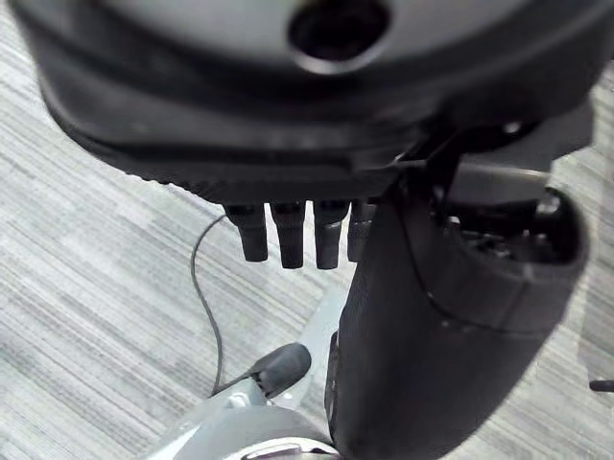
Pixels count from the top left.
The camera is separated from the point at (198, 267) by 55.9cm.
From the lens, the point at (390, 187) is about 6.3cm away.
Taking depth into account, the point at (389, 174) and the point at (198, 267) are 56.2cm apart.
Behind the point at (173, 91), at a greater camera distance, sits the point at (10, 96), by 54.7cm.
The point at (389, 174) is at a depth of 6.2cm.
